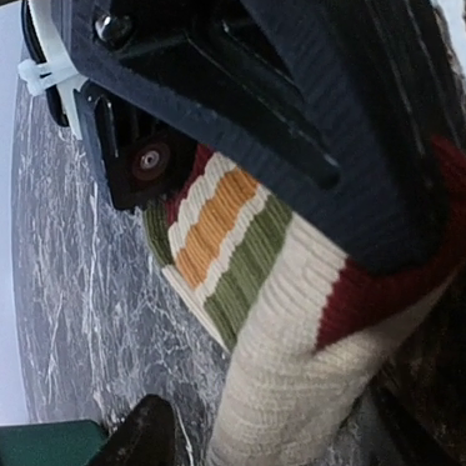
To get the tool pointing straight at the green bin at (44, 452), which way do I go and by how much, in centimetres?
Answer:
13.5 centimetres to the left / 14.9 centimetres down
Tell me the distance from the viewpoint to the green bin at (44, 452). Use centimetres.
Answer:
20.8 centimetres
